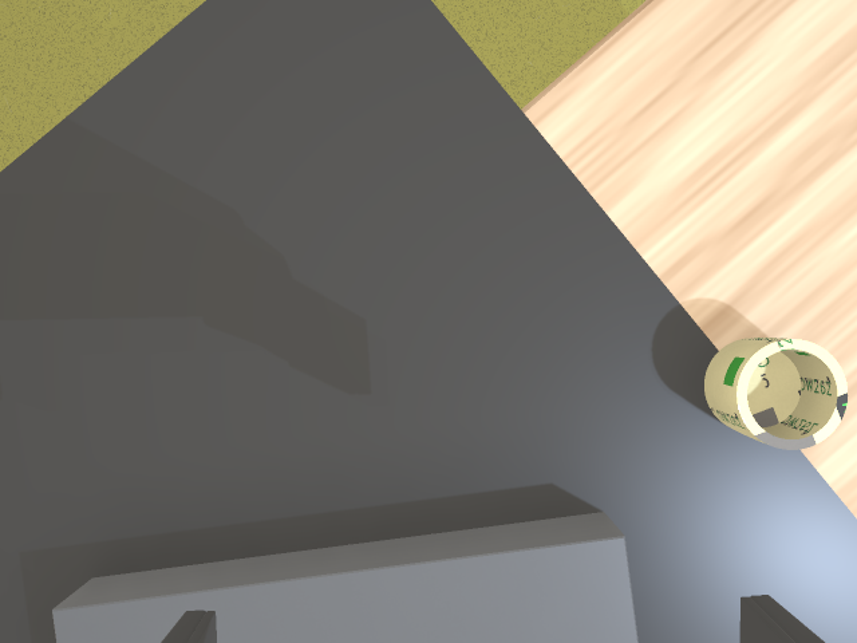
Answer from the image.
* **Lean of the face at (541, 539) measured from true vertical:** 0°
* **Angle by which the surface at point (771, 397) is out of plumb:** 90°
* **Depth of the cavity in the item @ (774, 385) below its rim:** 21 mm
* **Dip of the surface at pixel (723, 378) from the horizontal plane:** 89°
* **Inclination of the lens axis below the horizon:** 89°
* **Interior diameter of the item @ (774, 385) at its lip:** 29 mm
